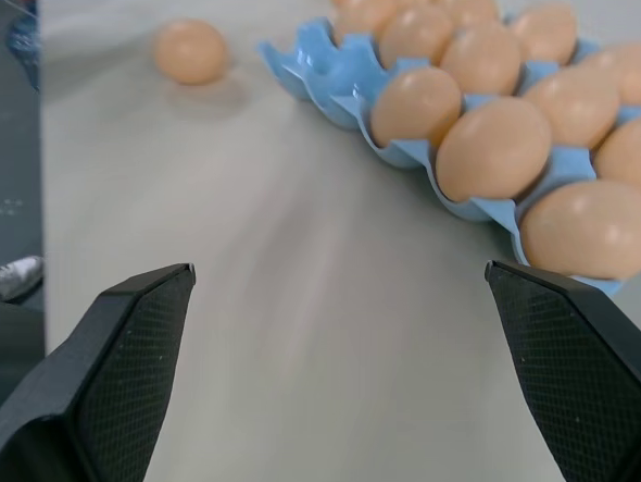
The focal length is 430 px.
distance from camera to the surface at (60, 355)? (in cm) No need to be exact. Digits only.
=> 6
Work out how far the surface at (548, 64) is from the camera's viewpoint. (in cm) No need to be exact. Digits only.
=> 23
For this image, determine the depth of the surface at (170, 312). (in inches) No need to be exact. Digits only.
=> 3
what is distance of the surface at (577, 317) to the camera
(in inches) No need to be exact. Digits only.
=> 3
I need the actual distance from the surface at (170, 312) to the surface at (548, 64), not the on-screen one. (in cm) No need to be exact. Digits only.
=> 23
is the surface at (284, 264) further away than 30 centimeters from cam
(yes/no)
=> no
